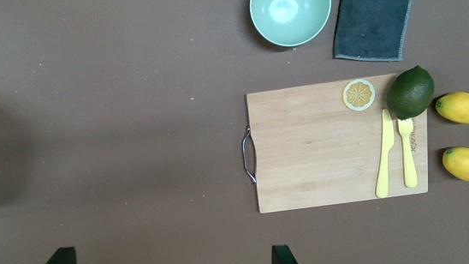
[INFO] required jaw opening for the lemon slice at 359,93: 0.059 m
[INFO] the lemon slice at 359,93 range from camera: 0.607 m
